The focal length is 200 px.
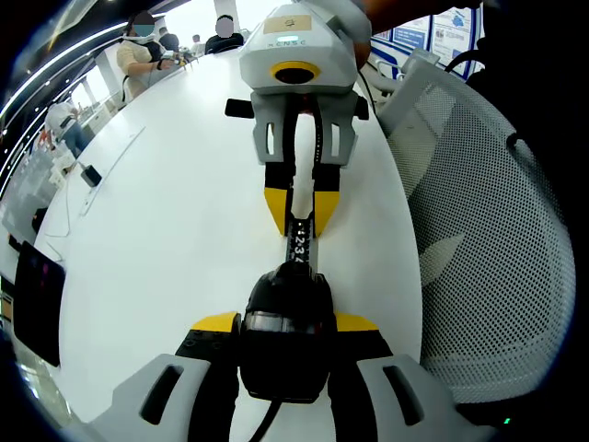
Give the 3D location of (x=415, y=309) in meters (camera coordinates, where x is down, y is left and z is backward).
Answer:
(0.083, -0.121, -0.149)

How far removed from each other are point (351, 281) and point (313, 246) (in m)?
0.049

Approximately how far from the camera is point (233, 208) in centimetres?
21.8

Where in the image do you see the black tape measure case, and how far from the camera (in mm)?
(284, 346), 74 mm

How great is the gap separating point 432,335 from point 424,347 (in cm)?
1.5

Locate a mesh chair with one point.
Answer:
[478,231]

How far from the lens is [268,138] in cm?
16.0

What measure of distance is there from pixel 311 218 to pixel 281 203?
3.7 cm

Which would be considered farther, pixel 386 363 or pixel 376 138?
pixel 376 138

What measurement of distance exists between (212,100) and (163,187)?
30.6 cm

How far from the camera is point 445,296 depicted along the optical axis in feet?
0.479

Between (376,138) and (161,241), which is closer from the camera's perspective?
(161,241)

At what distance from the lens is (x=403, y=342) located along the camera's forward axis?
0.442 ft

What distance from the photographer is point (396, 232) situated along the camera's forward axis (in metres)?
0.191

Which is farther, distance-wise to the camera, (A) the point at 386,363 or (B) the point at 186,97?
(B) the point at 186,97

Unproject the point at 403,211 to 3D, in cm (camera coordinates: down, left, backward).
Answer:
(-1.5, -13.3, -20.3)

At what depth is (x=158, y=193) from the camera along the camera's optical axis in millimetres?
244

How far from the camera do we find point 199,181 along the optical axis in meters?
0.246

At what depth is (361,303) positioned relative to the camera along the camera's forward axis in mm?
158
